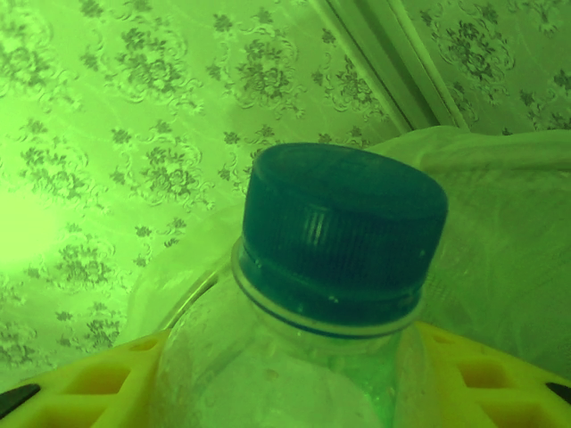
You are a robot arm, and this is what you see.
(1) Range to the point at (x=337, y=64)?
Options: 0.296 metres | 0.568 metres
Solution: 0.296 metres
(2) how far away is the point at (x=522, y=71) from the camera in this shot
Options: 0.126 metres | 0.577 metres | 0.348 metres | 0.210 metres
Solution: 0.210 metres
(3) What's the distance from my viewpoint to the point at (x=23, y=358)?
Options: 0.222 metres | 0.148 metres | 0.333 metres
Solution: 0.333 metres
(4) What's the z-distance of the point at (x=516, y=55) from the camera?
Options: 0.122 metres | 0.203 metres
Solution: 0.203 metres
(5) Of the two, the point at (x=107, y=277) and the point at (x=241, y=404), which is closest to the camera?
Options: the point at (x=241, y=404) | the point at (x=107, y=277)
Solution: the point at (x=241, y=404)
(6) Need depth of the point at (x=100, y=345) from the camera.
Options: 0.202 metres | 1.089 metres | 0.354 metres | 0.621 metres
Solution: 0.354 metres
